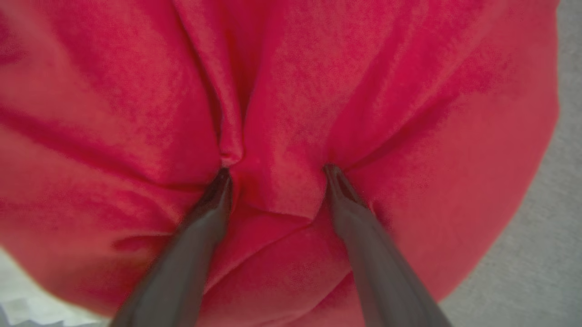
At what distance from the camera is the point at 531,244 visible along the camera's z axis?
0.106 m

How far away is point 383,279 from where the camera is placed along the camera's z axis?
5.8cm

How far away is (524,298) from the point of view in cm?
11.4

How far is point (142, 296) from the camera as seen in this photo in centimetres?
5.2

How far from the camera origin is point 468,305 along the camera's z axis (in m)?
0.118

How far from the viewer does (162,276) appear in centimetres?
5.7

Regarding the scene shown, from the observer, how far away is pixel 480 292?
0.115m

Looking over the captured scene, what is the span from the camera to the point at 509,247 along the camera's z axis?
0.108 m
